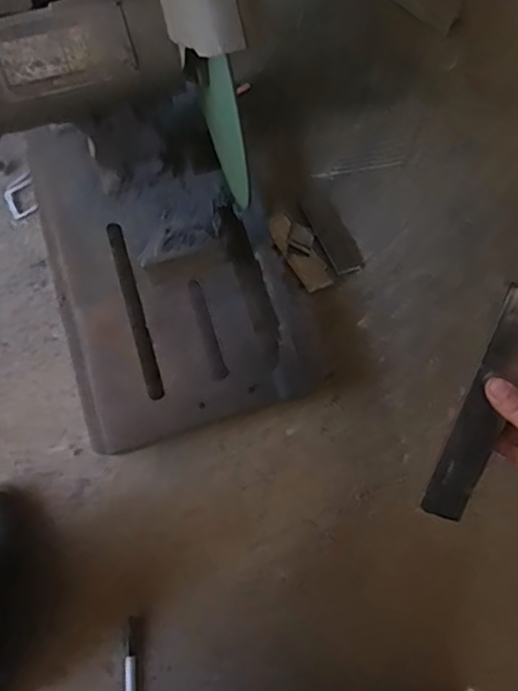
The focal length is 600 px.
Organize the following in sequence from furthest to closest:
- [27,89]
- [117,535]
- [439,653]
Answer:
[117,535] → [439,653] → [27,89]

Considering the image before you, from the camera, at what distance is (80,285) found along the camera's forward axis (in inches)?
32.15

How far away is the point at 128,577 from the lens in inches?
30.69

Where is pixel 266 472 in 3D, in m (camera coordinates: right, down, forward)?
(0.010, 0.168, 0.800)

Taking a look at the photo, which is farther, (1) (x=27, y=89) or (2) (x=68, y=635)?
(2) (x=68, y=635)

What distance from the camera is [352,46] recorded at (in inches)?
37.53

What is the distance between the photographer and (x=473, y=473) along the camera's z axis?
52.2 cm

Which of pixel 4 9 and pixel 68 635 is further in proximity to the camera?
pixel 68 635

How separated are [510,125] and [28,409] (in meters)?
0.845

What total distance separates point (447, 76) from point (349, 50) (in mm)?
166

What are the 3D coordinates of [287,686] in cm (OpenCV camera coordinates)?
(3.5, 40.4, 72.4)

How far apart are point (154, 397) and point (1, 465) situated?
0.781ft

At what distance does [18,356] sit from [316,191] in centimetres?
50.0

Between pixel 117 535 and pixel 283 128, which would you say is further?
pixel 283 128

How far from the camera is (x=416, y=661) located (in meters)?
0.704

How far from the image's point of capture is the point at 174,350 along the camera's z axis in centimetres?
79.2

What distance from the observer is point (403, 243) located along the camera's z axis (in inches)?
34.32

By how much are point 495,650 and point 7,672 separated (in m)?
0.586

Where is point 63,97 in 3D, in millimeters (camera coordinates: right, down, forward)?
(-168, -214, 510)

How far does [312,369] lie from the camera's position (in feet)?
2.734

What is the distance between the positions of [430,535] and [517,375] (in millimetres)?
339

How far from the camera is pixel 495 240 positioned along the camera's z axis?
2.831 feet

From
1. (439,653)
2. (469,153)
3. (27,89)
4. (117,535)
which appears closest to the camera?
(27,89)
